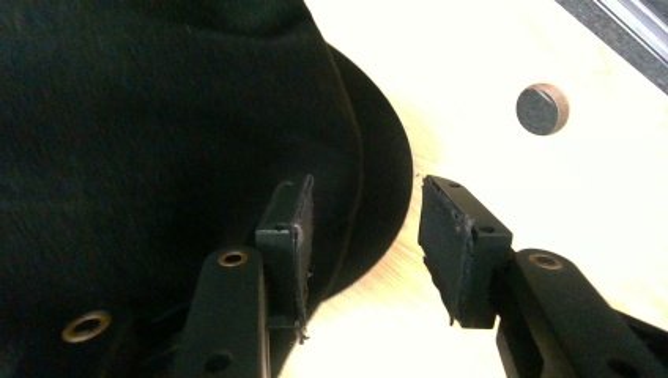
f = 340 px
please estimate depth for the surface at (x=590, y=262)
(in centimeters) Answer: About 30.9 centimeters from the camera.
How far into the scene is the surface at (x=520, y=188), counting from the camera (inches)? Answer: The camera is 12.3 inches from the surface at (x=520, y=188).
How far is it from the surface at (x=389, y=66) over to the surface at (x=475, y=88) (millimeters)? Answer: ~82 millimeters
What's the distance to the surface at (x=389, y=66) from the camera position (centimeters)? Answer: I'd say 31.8 centimeters.
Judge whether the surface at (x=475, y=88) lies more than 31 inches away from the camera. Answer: Nope
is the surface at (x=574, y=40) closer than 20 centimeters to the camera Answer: Nope
